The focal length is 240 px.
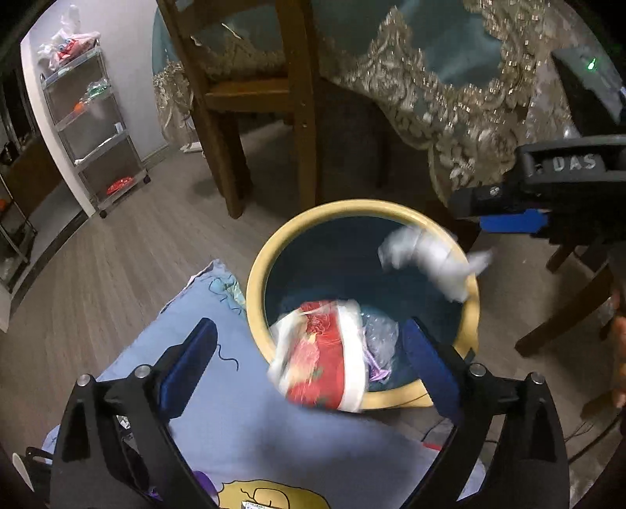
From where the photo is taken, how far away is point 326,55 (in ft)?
0.895

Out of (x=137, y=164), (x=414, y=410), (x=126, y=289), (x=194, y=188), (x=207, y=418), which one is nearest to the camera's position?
(x=207, y=418)

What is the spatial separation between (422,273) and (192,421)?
13.75 inches

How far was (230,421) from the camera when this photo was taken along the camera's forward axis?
0.185 m

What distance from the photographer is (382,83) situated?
23.9 centimetres

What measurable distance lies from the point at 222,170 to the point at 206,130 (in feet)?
0.417

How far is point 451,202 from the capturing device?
0.134m

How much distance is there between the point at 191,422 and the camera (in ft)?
0.603

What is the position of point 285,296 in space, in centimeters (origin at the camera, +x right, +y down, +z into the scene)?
(-3.4, 5.4, 32.2)

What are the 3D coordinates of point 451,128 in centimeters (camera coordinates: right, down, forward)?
(16.2, -14.6, 21.3)

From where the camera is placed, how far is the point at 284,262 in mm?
302

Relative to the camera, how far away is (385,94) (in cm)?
24.7

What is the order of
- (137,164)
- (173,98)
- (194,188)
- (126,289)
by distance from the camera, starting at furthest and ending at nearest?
1. (137,164)
2. (194,188)
3. (126,289)
4. (173,98)

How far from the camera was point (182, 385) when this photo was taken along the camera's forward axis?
72mm

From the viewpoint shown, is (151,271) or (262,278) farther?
(151,271)

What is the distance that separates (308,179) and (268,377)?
0.347m

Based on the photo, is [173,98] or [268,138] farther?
[268,138]

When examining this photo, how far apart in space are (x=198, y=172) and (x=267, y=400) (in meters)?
1.042

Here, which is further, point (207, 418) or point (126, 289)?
point (126, 289)

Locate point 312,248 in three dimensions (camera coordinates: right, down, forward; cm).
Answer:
(0.3, -1.1, 33.7)

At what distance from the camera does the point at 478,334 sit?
0.429 meters

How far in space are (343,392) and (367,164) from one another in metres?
0.856

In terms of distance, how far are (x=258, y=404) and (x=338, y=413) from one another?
3.00 inches
